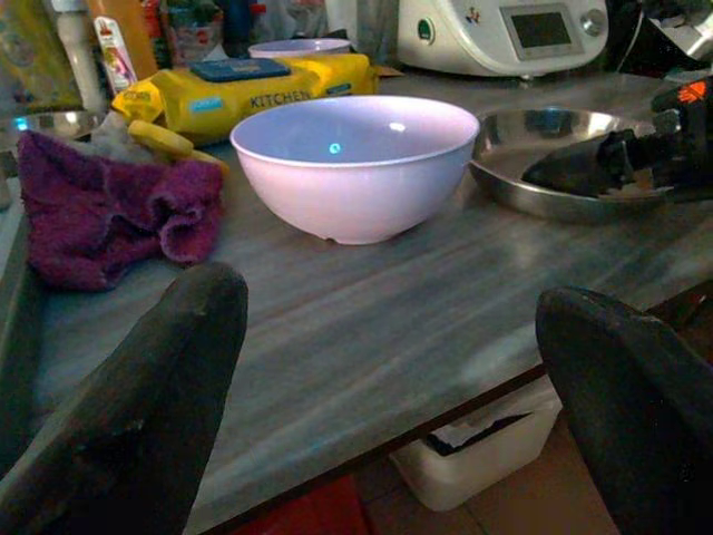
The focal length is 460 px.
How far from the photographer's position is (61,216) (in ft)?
0.735

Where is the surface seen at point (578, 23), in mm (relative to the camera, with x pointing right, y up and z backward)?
(288, 331, -602)

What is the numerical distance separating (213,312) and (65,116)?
17.84 inches

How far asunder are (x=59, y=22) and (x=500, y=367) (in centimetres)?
57.2

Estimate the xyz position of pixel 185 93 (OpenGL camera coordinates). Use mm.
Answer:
(-147, 143, -362)

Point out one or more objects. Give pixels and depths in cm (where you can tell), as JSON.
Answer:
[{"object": "bowl", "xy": [354, 155], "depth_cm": 30.8}, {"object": "plate", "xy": [557, 139]}]

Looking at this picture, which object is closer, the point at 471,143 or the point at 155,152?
the point at 471,143

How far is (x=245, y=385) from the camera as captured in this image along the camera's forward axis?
0.551 ft

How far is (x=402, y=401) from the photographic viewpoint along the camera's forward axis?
161 mm

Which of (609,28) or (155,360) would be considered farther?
(609,28)

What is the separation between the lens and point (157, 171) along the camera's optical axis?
0.888 ft

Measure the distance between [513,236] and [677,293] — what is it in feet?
0.271

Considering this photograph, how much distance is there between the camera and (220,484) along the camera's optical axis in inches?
5.45

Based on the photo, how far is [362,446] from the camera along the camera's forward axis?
153 mm

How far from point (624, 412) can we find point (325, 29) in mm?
710

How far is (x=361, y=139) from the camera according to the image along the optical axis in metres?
0.309

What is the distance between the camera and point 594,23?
61.2 centimetres

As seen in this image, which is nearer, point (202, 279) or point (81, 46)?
point (202, 279)
